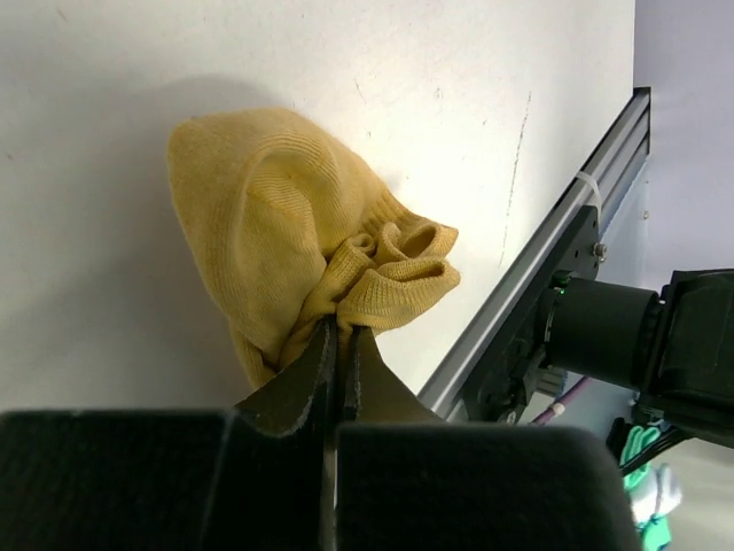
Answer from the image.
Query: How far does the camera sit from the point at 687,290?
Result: 24.5 centimeters
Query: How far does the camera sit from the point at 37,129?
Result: 9.0 centimeters
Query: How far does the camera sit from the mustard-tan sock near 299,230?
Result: 11.7 centimeters
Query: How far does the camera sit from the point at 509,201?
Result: 25.6 centimeters
